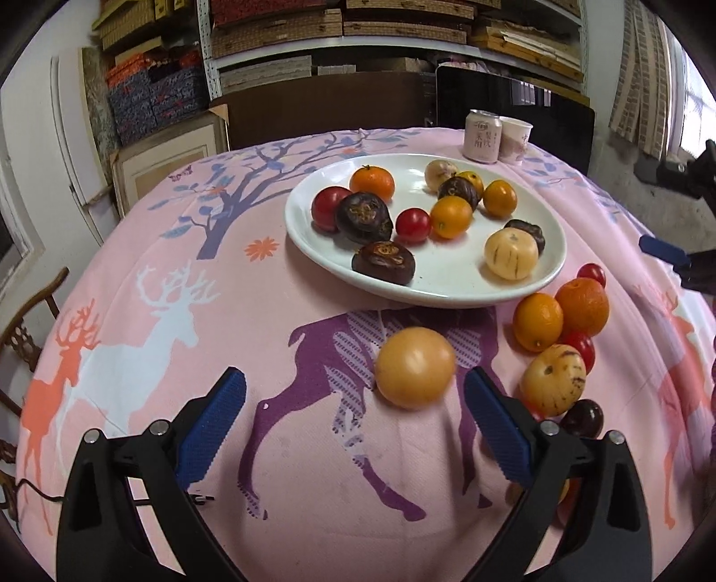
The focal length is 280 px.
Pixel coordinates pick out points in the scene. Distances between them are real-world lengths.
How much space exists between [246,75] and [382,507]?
132.6 centimetres

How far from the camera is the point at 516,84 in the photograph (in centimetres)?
171.3

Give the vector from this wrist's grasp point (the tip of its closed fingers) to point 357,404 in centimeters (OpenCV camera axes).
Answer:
(0.2, 2.4, 1.1)

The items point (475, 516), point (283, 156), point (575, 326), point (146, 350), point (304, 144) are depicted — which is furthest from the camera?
point (304, 144)

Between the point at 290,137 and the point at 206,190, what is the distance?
2.549 ft

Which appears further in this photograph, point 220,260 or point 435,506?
point 220,260

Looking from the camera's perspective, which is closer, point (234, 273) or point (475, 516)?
point (475, 516)

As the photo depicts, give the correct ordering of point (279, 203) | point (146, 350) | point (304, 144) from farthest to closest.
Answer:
point (304, 144), point (279, 203), point (146, 350)

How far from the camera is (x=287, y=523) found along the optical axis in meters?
0.095

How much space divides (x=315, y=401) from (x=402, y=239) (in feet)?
0.482

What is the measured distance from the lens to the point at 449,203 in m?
0.210

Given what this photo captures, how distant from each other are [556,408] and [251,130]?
121.9cm

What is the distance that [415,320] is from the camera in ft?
0.584

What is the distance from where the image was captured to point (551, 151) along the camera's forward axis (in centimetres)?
99.2

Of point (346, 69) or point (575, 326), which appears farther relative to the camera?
point (346, 69)

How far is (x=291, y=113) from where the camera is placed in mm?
917

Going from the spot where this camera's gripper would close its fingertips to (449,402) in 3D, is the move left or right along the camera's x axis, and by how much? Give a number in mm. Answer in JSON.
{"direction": "right", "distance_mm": 53}

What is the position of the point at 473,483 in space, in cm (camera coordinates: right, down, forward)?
(6.0, 9.4, 10.4)

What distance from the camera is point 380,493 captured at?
10.6cm

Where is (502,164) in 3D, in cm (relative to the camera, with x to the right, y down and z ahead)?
(26.7, -23.5, 40.1)

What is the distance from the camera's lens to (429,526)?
0.091 meters

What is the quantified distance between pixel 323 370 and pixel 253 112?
1.141 meters

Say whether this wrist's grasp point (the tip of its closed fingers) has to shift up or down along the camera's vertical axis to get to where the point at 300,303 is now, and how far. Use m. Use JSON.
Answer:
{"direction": "up", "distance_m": 0.029}

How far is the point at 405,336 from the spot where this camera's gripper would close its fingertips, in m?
0.030

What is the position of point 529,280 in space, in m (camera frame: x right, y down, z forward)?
(0.128, -0.011, 0.171)

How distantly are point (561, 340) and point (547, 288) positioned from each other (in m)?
0.068

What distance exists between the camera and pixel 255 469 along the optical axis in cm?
11.5
